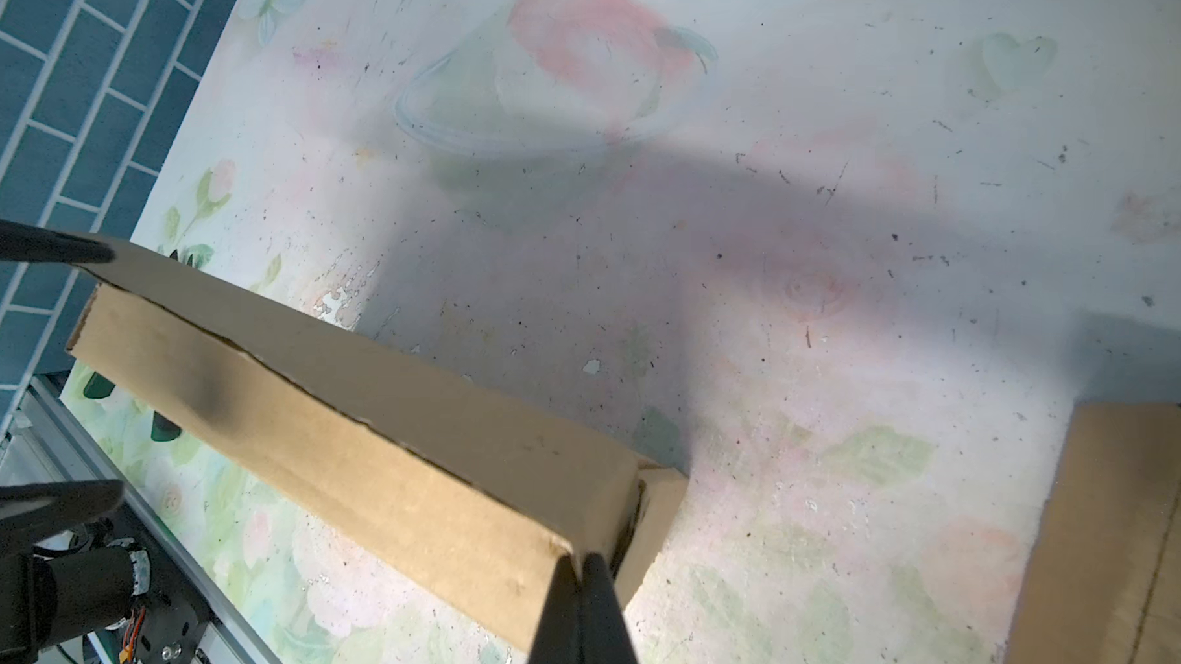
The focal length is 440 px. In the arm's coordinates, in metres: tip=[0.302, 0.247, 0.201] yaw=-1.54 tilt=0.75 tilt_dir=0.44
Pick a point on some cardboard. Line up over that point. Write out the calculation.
Cardboard: pixel (1081, 574)
Going straight down, the gripper lands at: (607, 545)
Offset right in the image ≈ 0.166 m
Offset up in the image ≈ -0.028 m
Image right, in the arm's axes = (cos(yaw), sin(yaw)) = (cos(-1.54), sin(-1.54)) = (0.031, -1.000)
Image up, in the arm's axes = (-sin(yaw), cos(yaw)) = (1.000, 0.031)
Move = offset right · image right + offset up · image up = 0.166 · (0.031, -1.000) + (-0.028) · (1.000, 0.031) = (-0.023, -0.167) m
Target = tip + move = (0.302, 0.247) + (-0.023, -0.167) = (0.279, 0.080) m
Length of the move = √((-0.023)² + (-0.167)²) = 0.169 m
Lined up before the move (within 0.02 m)? 0.169 ≥ 0.02, so no
